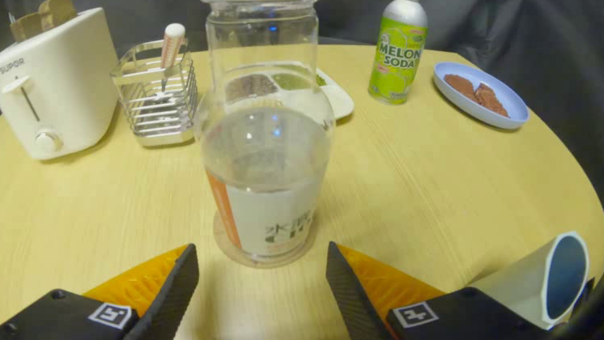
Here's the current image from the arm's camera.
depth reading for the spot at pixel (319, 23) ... 59.4 cm
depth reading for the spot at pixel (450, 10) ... 58.4 cm
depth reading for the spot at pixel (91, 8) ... 37.7 cm
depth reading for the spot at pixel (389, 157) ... 28.0 cm
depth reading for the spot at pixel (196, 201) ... 21.7 cm
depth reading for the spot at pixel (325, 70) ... 44.5 cm
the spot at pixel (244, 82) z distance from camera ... 8.2 cm
